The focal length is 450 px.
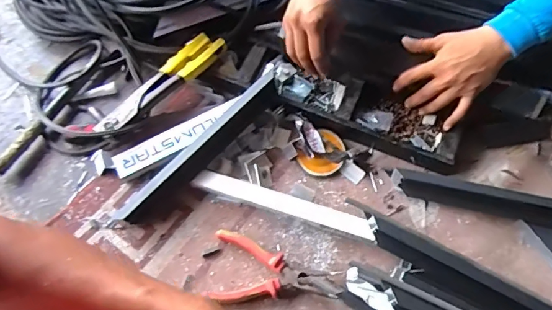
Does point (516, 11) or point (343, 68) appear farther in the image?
point (343, 68)

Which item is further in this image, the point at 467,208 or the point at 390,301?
the point at 467,208

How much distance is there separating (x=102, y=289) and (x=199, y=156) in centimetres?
32.0

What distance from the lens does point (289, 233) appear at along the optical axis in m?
0.678

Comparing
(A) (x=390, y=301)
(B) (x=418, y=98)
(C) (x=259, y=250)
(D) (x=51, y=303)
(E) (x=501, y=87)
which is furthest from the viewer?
(E) (x=501, y=87)

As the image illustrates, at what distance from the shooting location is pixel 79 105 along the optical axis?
2.490 ft

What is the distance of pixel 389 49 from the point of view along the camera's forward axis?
2.487ft

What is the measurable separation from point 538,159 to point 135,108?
25.65 inches

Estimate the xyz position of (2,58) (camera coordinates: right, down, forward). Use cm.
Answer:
(-47.9, -16.9, 78.3)

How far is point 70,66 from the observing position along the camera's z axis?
76.0 centimetres

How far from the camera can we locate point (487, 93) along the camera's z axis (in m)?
0.777

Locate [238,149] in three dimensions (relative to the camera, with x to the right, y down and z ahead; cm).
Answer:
(-6.1, -0.9, 73.1)

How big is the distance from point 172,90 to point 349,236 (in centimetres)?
36.5

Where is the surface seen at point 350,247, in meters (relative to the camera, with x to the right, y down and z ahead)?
(0.113, 0.139, 0.674)

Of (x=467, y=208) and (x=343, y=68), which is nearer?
(x=467, y=208)

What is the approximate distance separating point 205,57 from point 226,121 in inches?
4.89

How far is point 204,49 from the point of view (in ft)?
2.396

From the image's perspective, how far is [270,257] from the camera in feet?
2.087

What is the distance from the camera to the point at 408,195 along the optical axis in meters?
0.702

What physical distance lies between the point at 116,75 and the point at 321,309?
0.509m

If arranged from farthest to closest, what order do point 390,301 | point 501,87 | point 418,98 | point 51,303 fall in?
point 501,87 → point 418,98 → point 390,301 → point 51,303

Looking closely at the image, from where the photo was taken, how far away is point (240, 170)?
0.715 m

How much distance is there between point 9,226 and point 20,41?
21.74 inches
